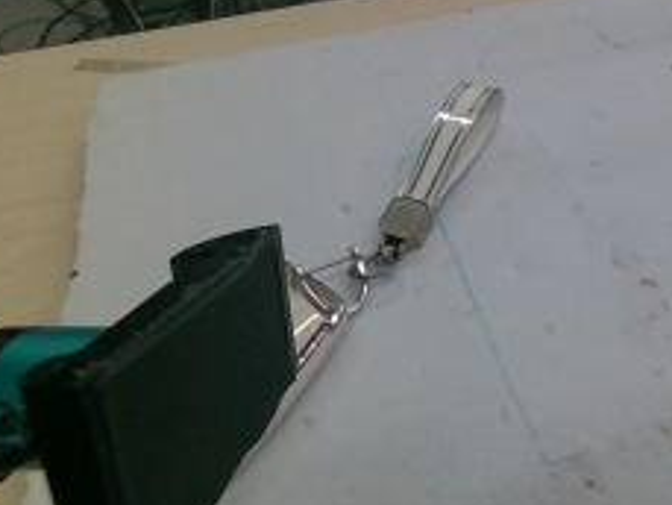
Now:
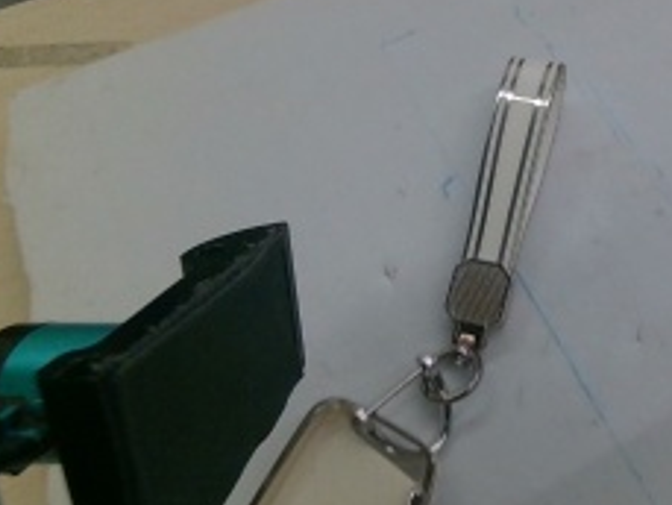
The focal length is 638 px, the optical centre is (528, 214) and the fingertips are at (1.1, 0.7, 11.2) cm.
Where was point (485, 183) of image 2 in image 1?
[425, 152]
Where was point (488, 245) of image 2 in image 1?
[418, 190]
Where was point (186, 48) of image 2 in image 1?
[235, 64]
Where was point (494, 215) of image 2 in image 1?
[426, 173]
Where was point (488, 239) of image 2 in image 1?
[419, 186]
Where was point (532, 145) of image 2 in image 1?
[463, 132]
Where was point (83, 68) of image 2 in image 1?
[160, 70]
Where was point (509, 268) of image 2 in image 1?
[430, 206]
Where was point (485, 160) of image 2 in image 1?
[428, 139]
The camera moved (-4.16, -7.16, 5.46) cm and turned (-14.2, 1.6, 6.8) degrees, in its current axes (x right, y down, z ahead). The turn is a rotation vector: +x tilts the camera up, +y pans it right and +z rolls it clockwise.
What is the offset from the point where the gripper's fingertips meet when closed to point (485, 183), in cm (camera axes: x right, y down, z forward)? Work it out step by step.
In image 1: (425, 152)
Lens distortion: small
Corrected for the turn = (425, 152) rotated by (14.2, -1.6, -6.8) degrees = (384, -1)
Shift in y = -1 - 183 = -184 px
Pixels from centre = -1 - 214 = -215 px
Depth = (focal length × move down - pixels from centre × move ahead) / shift = (638 × (-7.16) - (-215) × 5.46) / (-184) = (-4568.08 - (-1173.9)) / (-184) = -3394.18 / (-184) = 18.4 cm
Right of the camera = (x - centre x) × depth / focal length = (485 - 528) × 18.4 / 638 = -1.2 cm
Down from the camera = (y - centre y) × depth / focal length = (183 - 214) × 18.4 / 638 = -0.9 cm
Offset = (right, down, depth) - fingertips = (-1.2, -0.9, 18.4) - (1.1, 0.7, 11.2) = (-2.3, -1.6, 7.2) cm
If I closed now, would that point be between the fingertips? no
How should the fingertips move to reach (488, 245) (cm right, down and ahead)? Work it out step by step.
In image 1: (418, 190)
Lens distortion: small
Corrected for the turn = (418, 190) rotated by (14.2, -1.6, -6.8) degrees = (383, 42)
Shift in y = 42 - 245 = -203 px
Pixels from centre = 42 - 214 = -172 px
Depth = (focal length × move down - pixels from centre × move ahead) / shift = (638 × (-7.16) - (-172) × 5.46) / (-203) = (-4568.08 - (-939.12)) / (-203) = -3628.96 / (-203) = 17.9 cm
Right of the camera = (x - centre x) × depth / focal length = (488 - 528) × 17.9 / 638 = -1.1 cm
Down from the camera = (y - centre y) × depth / focal length = (245 - 214) × 17.9 / 638 = 0.9 cm
Offset = (right, down, depth) - fingertips = (-1.1, 0.9, 17.9) - (1.1, 0.7, 11.2) = (-2.2, 0.2, 6.7) cm
If I closed now, would that point be between the fingertips? no
